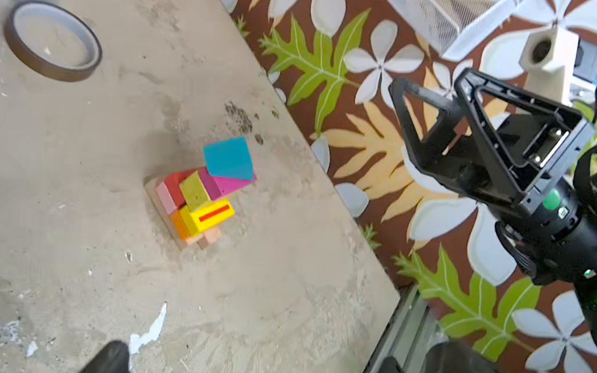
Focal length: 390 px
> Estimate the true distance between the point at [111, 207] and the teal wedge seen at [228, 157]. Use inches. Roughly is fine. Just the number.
5
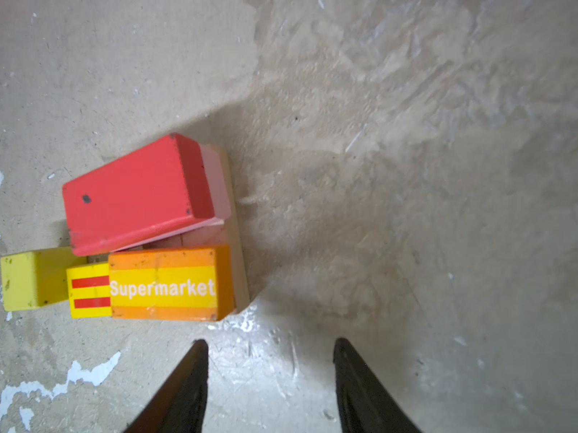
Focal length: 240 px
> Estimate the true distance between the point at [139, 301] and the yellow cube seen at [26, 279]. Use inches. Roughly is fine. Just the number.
3
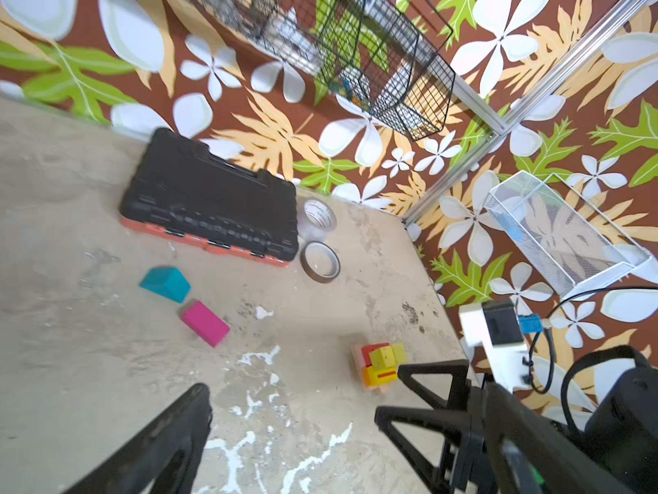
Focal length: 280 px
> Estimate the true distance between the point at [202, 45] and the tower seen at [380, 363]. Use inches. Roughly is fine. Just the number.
23
